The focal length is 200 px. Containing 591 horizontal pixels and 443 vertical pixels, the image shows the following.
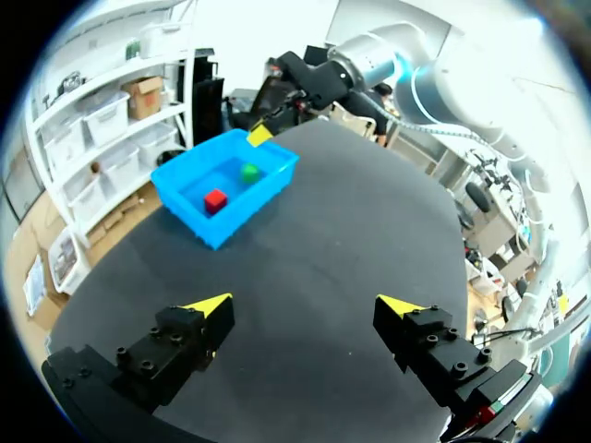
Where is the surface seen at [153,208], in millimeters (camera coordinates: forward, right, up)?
(1076, -1061, 127)

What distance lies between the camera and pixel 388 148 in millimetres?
2345

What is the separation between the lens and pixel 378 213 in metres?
0.431

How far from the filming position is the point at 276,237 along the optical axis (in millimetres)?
316

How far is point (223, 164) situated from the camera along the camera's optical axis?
0.396 m

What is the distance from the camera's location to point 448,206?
23.30 inches

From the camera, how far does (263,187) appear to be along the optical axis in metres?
0.310

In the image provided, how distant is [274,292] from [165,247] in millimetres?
184

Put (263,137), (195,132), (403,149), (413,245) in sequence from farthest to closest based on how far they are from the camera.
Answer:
(403,149), (195,132), (413,245), (263,137)

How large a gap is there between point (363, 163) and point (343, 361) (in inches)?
21.30

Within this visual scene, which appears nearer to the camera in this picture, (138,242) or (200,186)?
(138,242)

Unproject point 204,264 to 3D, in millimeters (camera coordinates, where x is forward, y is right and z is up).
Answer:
(252, -143, -56)

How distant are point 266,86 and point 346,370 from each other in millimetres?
1296

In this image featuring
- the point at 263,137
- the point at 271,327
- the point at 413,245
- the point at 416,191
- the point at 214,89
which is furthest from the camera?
the point at 214,89

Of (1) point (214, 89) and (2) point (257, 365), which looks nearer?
(2) point (257, 365)

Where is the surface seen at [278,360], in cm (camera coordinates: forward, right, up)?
(19.8, -3.1, -16.6)

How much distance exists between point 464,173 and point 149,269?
299.0 centimetres

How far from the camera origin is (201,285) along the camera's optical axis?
0.758 feet

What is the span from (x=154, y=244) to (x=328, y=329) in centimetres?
29.5

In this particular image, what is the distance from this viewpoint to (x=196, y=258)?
25.4 cm

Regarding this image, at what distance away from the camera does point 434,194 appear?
611 millimetres

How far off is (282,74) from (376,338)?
438 millimetres

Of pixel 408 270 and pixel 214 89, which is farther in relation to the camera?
pixel 214 89
